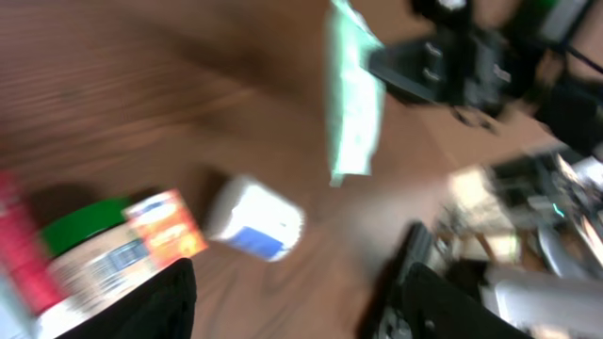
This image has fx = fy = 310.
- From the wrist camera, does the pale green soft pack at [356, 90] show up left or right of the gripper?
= right
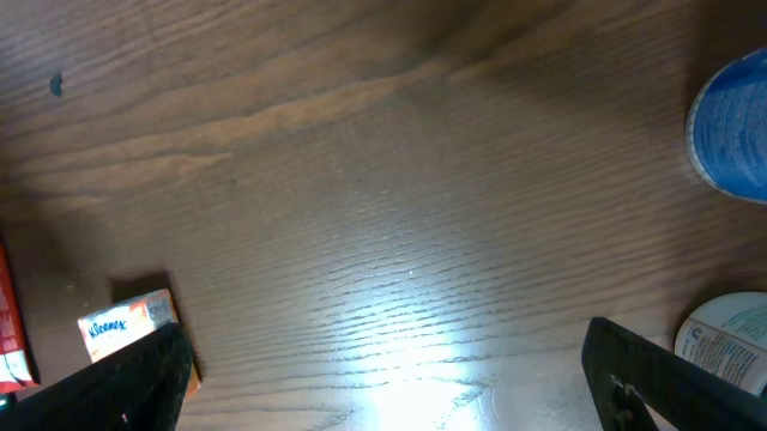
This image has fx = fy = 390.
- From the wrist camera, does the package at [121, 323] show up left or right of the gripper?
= left
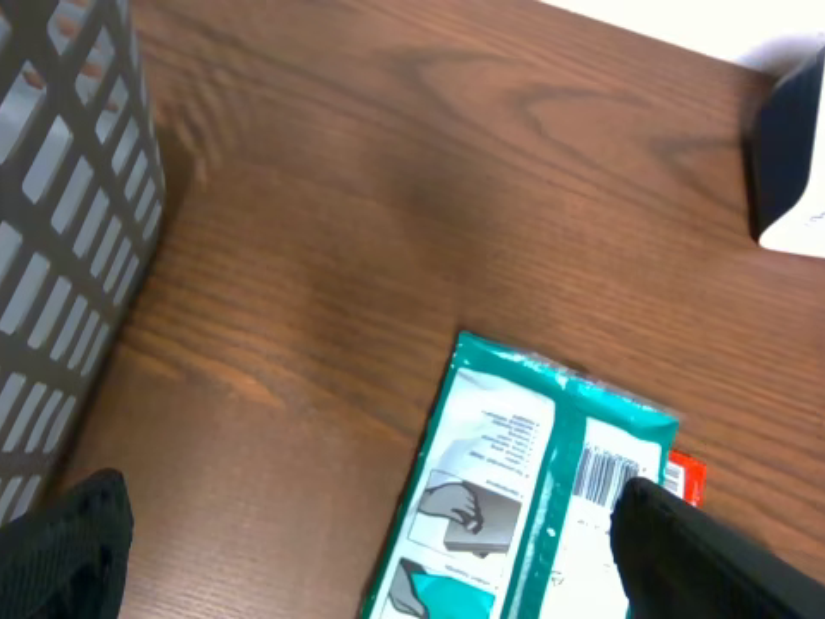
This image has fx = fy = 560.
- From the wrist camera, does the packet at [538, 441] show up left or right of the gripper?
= right
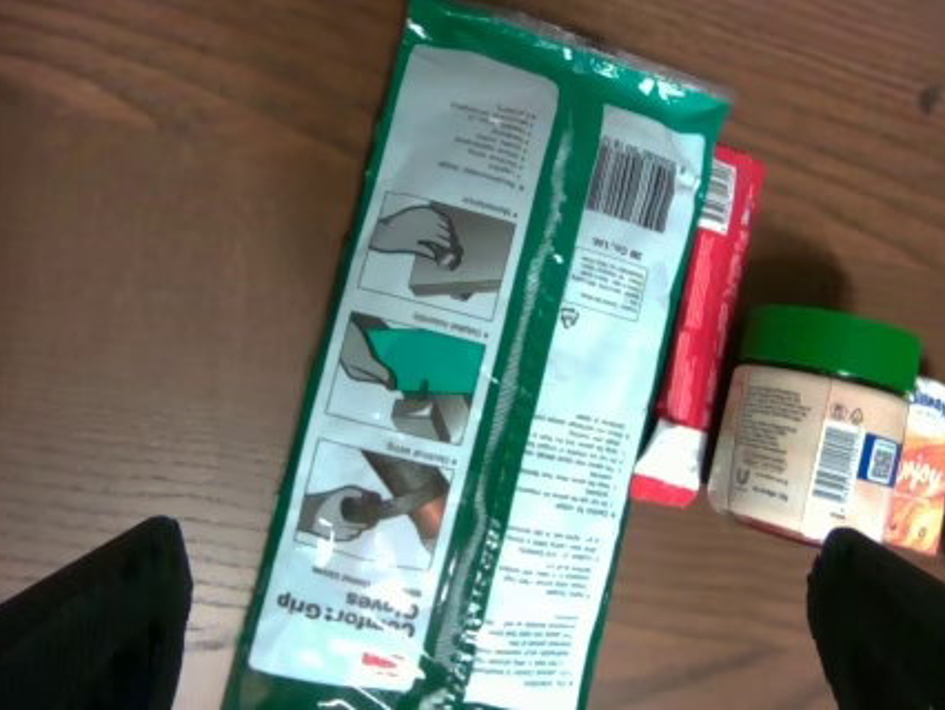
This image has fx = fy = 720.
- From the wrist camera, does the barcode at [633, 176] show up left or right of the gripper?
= right
